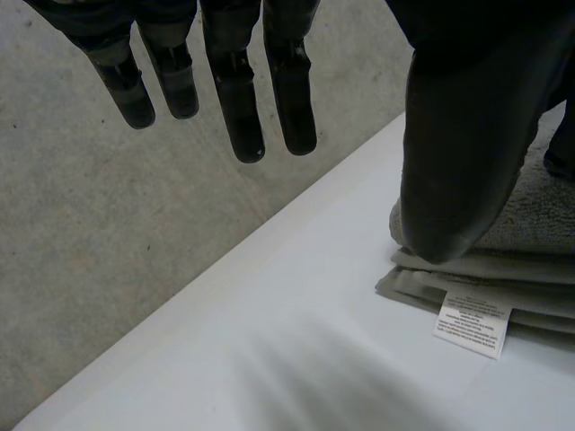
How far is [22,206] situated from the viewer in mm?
553

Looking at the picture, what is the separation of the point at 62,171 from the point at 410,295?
0.57 metres

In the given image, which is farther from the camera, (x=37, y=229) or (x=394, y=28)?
(x=394, y=28)

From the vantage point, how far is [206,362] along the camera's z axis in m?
0.37

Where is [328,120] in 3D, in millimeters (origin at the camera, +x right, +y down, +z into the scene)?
(88, -215, 774)

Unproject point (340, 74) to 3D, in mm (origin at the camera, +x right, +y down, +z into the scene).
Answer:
(117, -321, 780)

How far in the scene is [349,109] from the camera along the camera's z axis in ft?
2.61

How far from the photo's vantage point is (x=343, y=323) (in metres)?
0.31

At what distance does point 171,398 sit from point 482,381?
28.8cm

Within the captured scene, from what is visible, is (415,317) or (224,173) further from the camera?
(224,173)

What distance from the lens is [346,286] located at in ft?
1.15

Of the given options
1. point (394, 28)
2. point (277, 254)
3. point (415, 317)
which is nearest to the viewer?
point (415, 317)

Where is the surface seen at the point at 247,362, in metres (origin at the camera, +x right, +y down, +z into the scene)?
(-0.039, 0.136, 0.332)

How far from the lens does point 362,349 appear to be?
0.876 ft

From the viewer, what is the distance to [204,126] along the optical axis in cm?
66.3

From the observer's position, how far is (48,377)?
0.58 meters

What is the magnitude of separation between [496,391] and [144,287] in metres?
0.58

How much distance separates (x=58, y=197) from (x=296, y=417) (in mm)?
532

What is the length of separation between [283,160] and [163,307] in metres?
0.37

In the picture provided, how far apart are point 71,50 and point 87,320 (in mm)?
449

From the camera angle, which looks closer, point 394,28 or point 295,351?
point 295,351

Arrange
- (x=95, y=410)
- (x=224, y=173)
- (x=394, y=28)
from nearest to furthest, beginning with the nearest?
(x=95, y=410), (x=224, y=173), (x=394, y=28)

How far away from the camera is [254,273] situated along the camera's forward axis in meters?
0.52
